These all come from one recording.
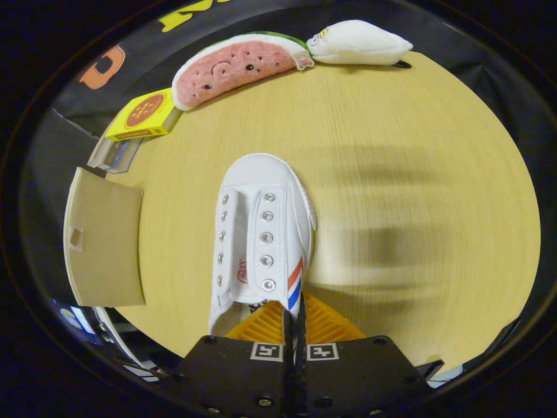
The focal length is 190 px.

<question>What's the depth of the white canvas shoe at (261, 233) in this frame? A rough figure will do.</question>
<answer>The camera is 139 mm from the white canvas shoe at (261, 233).</answer>
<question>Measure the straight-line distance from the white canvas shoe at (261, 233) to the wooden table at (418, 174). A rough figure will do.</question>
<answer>Best guess: 162 mm.</answer>
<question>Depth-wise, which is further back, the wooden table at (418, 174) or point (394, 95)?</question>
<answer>Point (394, 95).</answer>
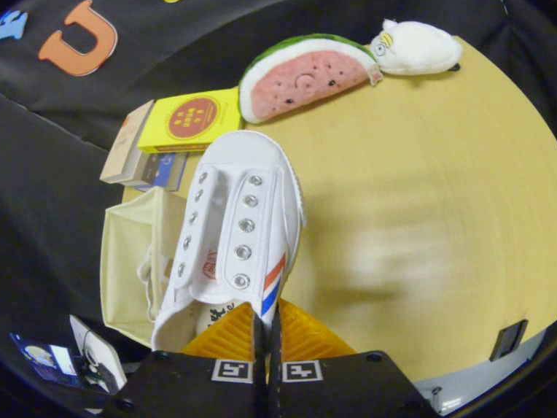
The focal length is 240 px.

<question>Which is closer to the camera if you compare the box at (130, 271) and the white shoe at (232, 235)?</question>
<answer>The white shoe is closer to the camera.</answer>
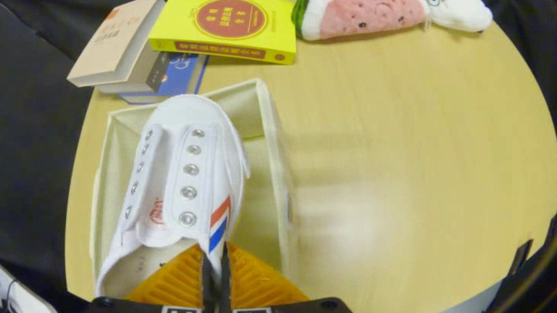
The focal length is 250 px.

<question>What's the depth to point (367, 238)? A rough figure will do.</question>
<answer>I'd say 307 mm.</answer>
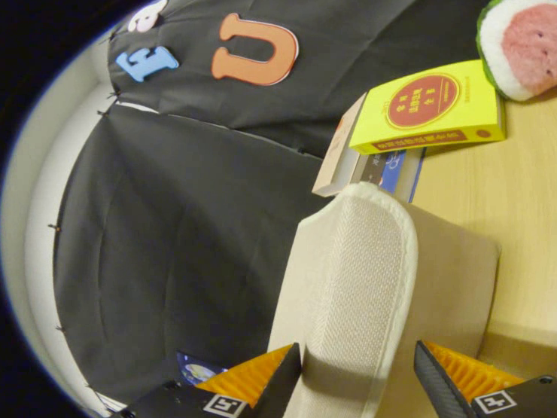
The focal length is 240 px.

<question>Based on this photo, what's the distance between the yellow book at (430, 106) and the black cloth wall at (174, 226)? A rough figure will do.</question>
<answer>Approximately 1014 mm.</answer>
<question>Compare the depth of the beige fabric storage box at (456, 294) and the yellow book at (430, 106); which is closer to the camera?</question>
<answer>The beige fabric storage box is nearer.</answer>
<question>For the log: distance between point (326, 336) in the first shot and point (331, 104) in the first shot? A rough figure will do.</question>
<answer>The distance is about 283 mm.</answer>
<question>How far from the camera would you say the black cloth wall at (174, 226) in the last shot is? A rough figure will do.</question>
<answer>Somewhere near 993 mm.</answer>
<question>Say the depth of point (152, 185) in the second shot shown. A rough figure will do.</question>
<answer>Somewhere near 535 mm.</answer>
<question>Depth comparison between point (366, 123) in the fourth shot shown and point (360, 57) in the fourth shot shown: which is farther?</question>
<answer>Looks like point (360, 57) in the fourth shot shown.</answer>
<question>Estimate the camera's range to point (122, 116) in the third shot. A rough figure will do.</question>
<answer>Close to 236 mm.</answer>
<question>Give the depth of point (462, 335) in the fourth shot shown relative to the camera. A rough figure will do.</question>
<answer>Roughly 125 mm from the viewpoint.</answer>
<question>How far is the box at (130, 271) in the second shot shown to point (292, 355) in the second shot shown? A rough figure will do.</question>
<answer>~428 mm</answer>
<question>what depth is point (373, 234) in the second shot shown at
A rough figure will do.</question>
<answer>I'd estimate 315 mm.</answer>
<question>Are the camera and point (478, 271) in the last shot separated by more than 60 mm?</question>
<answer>yes</answer>
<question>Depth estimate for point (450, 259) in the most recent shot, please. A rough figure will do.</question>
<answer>Somewhere near 135 mm.</answer>
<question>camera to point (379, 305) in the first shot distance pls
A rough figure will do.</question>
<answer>Around 123 mm.</answer>
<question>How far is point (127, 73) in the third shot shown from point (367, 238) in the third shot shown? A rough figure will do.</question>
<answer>My estimate is 495 mm.</answer>
